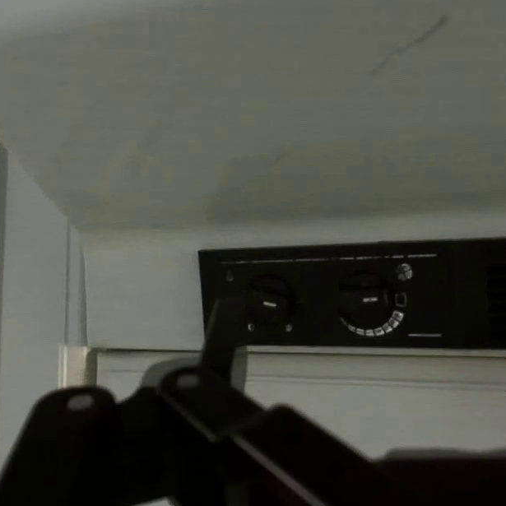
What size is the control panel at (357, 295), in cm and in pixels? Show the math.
True size ~ 12.9 cm
Edge pixels: (203, 299), (455, 294)
Apparent size = sqrt((455 - 203)**2 + (299 - 294)**2) = 252 px
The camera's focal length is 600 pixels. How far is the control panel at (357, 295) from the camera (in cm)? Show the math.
Distance from the camera = focal length * true size / apparent size = 600 * 12.9 / 252 = 30.7 cm
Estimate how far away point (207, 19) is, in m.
0.177
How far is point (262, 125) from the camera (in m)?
0.224
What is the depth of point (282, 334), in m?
0.306
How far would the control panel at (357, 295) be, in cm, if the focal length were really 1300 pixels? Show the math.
Distance from the camera = focal length * true size / apparent size = 1300 * 12.9 / 252 = 66.5 cm
